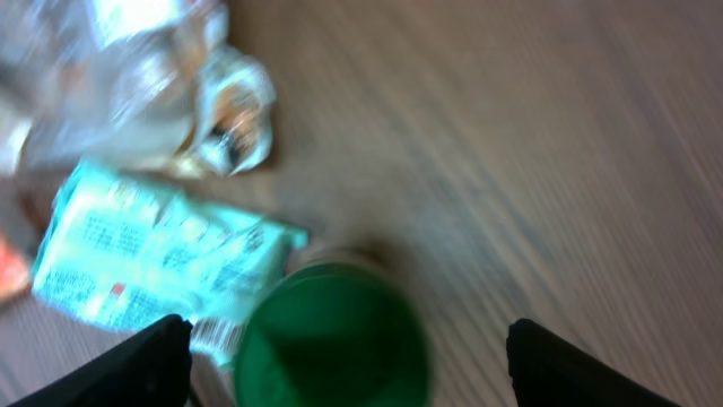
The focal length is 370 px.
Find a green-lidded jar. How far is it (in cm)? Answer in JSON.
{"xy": [334, 352], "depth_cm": 11.5}
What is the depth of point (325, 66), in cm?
20.9
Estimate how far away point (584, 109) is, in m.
0.21
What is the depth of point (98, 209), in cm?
17.3
